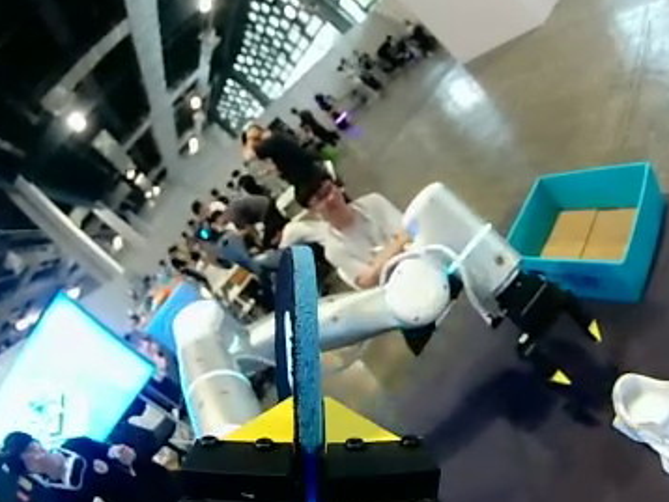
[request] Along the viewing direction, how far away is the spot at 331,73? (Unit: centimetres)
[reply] 730.3 centimetres
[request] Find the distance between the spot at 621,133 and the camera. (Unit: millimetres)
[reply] 2085 millimetres
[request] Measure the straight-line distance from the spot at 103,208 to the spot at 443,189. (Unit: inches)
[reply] 307.6 inches
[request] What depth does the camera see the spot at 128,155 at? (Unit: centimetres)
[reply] 697.5 centimetres
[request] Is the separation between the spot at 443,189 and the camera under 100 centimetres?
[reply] yes
